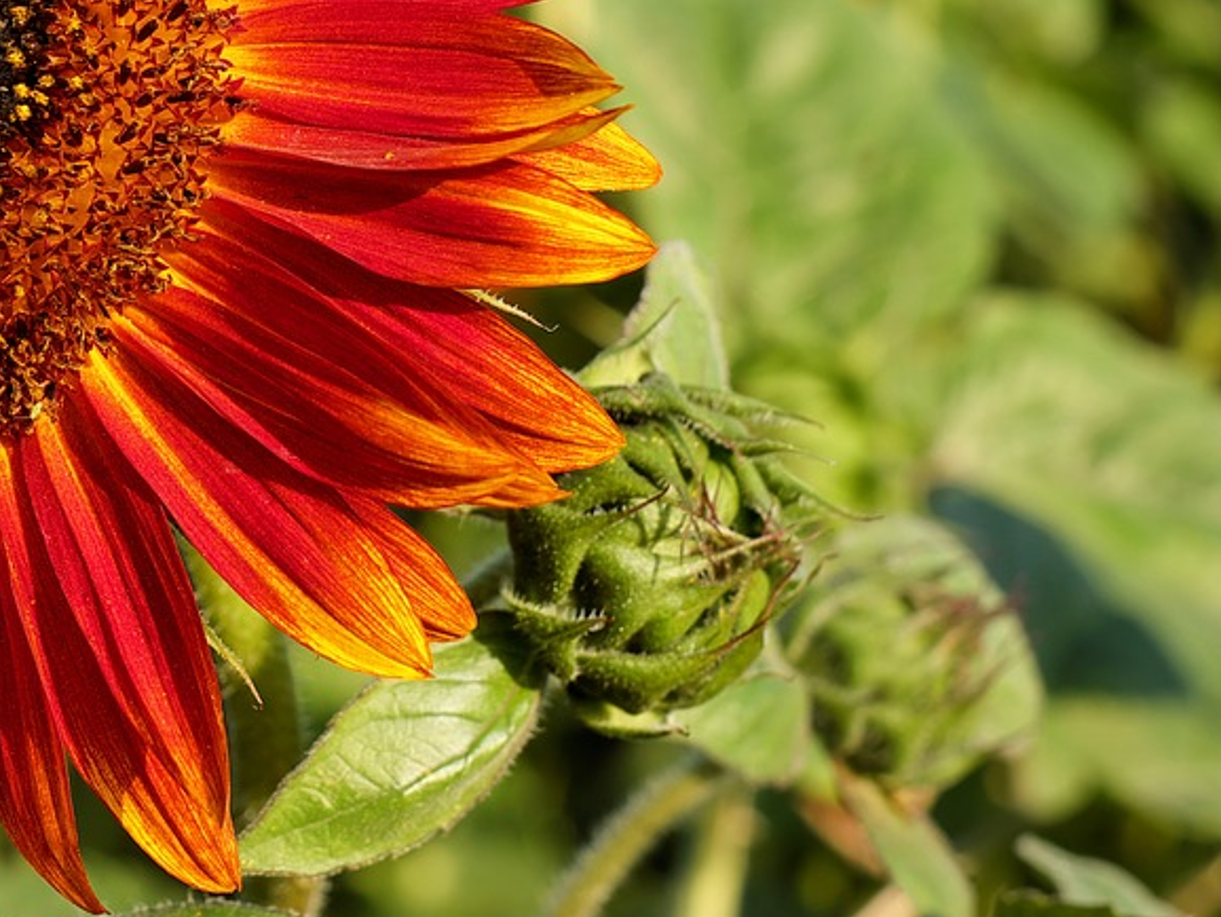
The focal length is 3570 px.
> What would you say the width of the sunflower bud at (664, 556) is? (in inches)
1.3
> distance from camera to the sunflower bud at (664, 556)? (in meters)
0.323
